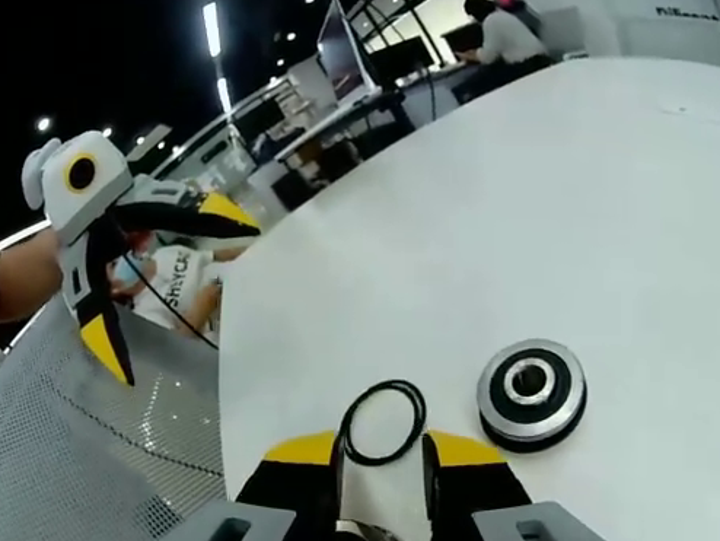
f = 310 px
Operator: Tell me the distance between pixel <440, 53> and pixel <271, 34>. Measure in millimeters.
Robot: roughly 3040 millimeters
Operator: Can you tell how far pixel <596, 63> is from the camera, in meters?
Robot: roughly 0.492 meters
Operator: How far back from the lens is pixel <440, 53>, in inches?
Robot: roughly 108.7 inches
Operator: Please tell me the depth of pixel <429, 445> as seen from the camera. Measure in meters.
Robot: roughly 0.086 meters
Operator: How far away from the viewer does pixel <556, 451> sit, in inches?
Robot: roughly 3.3 inches
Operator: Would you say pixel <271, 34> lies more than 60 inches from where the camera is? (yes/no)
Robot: no
